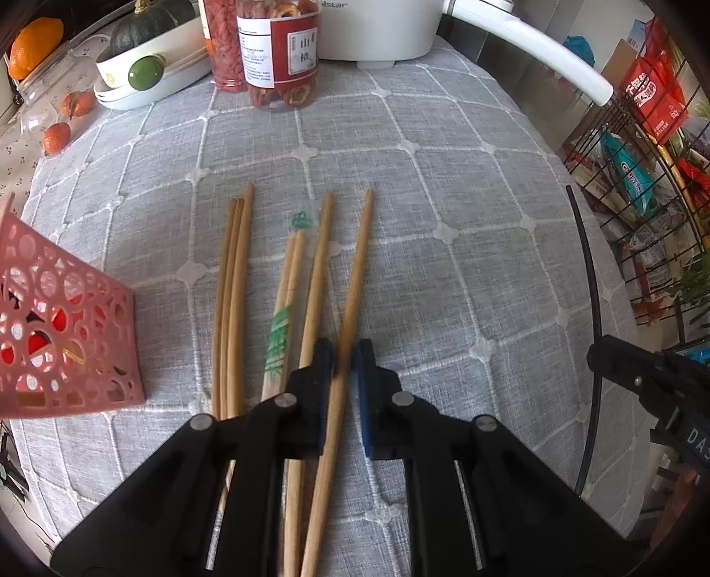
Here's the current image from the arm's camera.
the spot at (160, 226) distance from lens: 136 mm
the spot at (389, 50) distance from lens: 186 mm
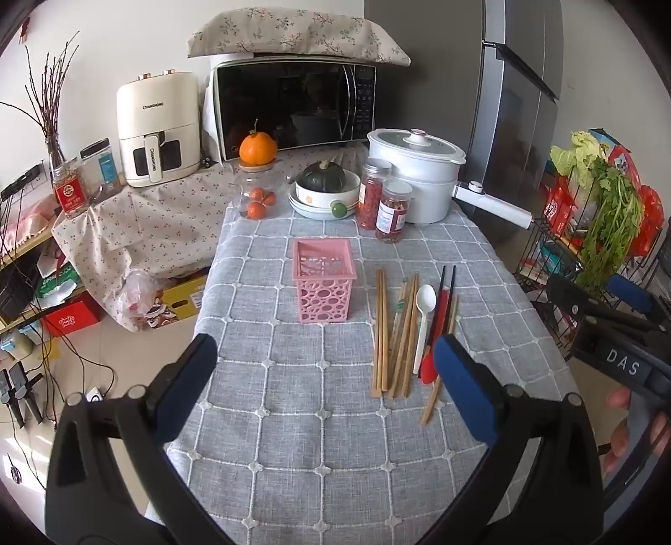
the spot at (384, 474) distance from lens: 199 mm
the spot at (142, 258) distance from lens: 573 mm
